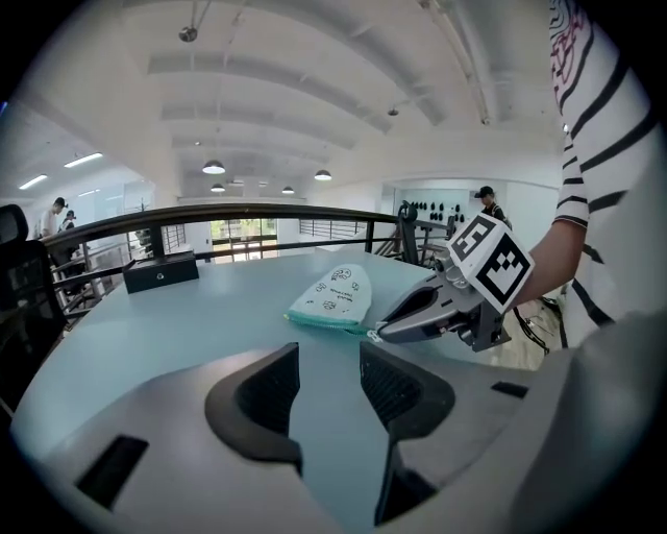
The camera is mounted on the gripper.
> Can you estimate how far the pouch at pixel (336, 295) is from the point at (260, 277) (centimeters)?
33.0 centimeters or so.
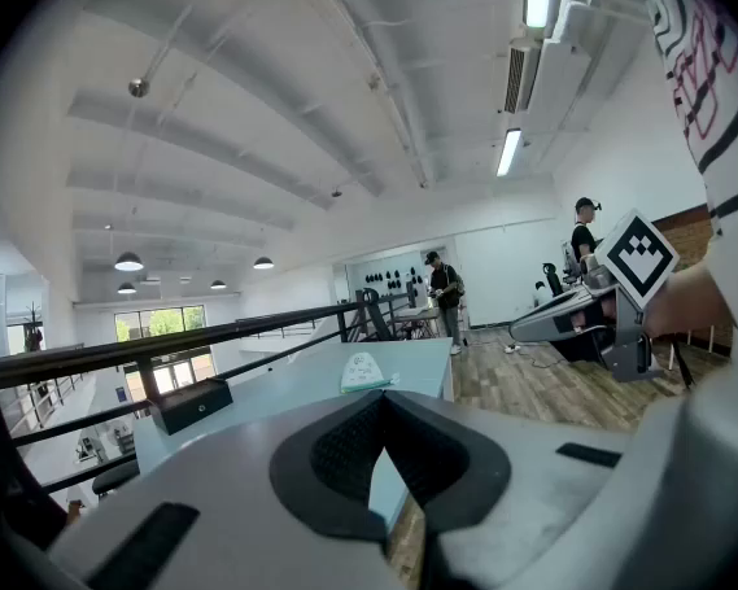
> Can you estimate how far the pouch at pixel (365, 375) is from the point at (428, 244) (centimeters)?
482.5 centimeters or so.
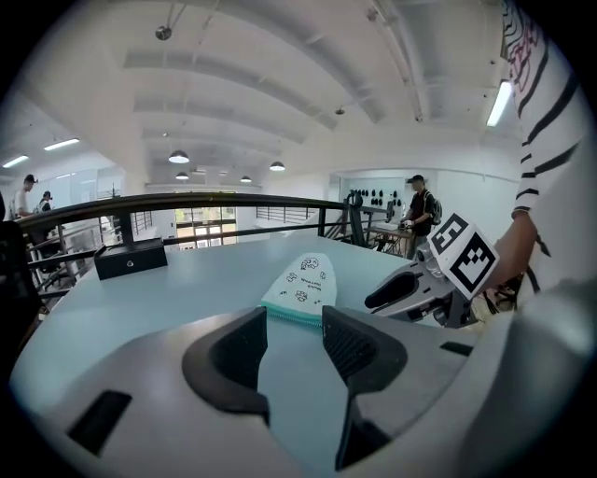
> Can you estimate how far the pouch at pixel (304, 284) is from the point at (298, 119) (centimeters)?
535.3 centimeters or so.
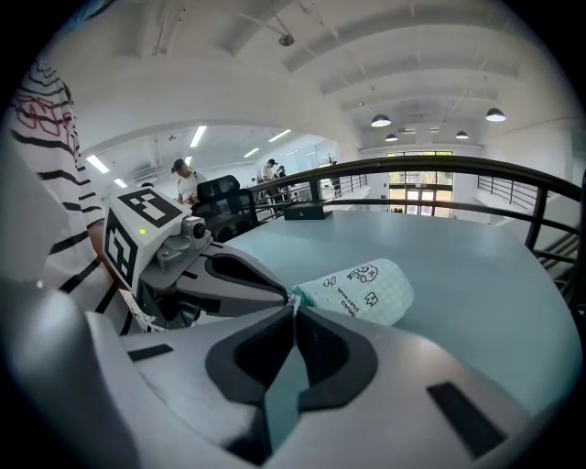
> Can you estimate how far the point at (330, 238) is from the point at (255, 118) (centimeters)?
299.8 centimeters or so.
